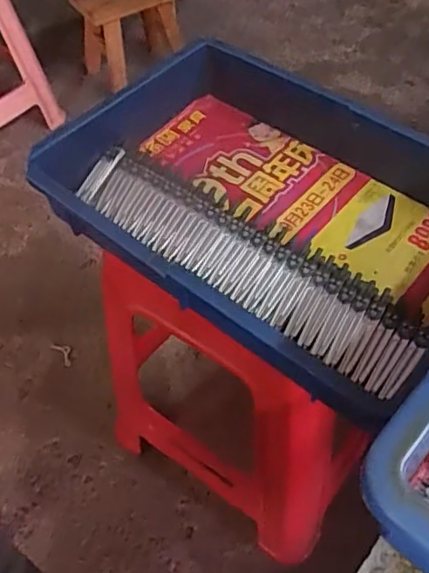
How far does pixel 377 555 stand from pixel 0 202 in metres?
1.162

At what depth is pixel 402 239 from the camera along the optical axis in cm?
59.4

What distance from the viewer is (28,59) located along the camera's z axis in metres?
1.289

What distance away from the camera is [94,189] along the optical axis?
647 millimetres

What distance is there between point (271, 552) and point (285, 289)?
1.573 ft

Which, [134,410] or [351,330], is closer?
[351,330]

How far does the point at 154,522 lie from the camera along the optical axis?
2.956 ft

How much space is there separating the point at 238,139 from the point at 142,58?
93.8 cm

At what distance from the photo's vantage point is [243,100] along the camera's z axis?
0.709 m

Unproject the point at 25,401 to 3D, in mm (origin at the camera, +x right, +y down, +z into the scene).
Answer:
(-320, 195, 1037)

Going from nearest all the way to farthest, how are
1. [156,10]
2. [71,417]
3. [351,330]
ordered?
[351,330] → [71,417] → [156,10]

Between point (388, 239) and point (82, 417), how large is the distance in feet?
1.999

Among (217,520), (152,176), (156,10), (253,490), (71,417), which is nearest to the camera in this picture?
(152,176)

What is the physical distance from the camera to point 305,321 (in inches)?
20.77

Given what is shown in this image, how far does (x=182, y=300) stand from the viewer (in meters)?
0.547

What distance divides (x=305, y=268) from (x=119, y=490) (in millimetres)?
554

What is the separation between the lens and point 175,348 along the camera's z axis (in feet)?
3.443

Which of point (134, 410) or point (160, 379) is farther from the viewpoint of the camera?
point (160, 379)

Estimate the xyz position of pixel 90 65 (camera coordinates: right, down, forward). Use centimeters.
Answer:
(-30.5, -54.5, 148.9)

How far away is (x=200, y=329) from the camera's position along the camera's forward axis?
573 mm

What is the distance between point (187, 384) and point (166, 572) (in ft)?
1.064

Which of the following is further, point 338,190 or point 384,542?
point 338,190

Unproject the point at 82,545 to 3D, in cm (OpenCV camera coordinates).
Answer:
(-19.2, 37.9, 88.9)
